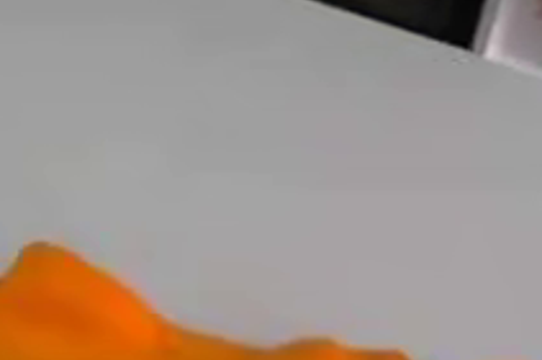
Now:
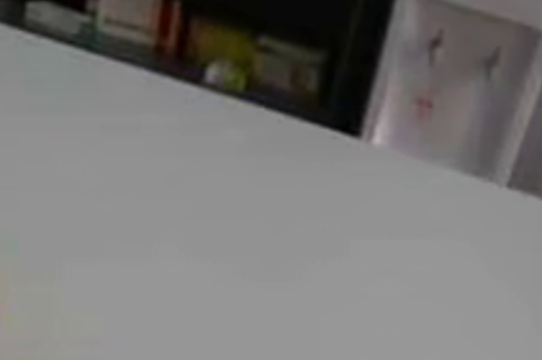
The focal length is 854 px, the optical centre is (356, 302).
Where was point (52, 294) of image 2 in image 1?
[106, 239]
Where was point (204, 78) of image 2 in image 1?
out of view
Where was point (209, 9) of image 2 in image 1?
out of view
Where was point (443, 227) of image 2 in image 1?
out of view
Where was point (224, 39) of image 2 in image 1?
out of view
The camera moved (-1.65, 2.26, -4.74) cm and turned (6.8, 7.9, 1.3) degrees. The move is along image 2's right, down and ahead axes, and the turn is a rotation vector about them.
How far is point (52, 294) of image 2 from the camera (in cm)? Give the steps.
Same point in image 1: (106, 239)
Lens distortion: small
With the camera's turn undone = (106, 239) rotated by (-6.8, -7.9, -1.3) degrees = (-28, 347)
Shift in x = -28 − 52 = -80 px
Pixels from centre = -28 − 356 = -384 px
Depth = (focal length × move right − pixels from centre × move ahead) / shift = (854 × (-1.65) − (-384) × (-4.74)) / (-80) = (-1409.1 − 1820.16) / (-80) = -3229.26 / (-80) = 40.4 cm
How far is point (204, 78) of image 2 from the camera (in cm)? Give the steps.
Same point in image 1: out of view, so can't triangulate
Depth ≈ 179.2 cm
